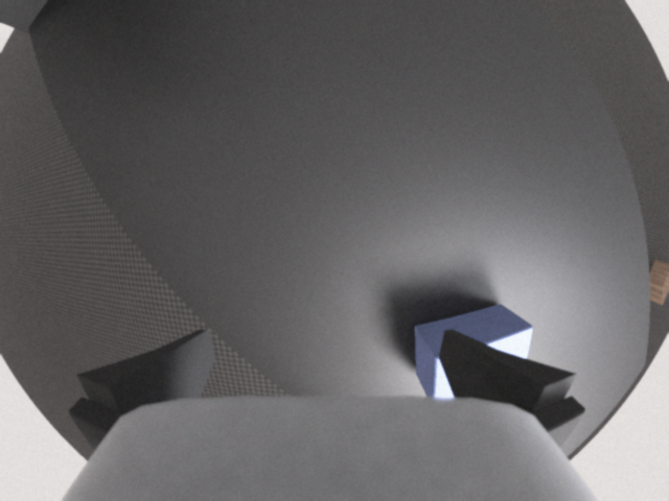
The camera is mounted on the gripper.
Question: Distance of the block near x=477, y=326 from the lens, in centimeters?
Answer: 21.0 cm

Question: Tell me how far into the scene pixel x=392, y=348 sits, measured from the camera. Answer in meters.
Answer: 0.243 m

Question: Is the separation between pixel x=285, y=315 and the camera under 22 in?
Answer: yes

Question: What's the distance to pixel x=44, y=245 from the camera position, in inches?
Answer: 38.1 in

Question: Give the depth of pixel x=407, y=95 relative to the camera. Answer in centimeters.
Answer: 19.6 cm

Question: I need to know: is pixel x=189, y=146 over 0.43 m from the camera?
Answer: no

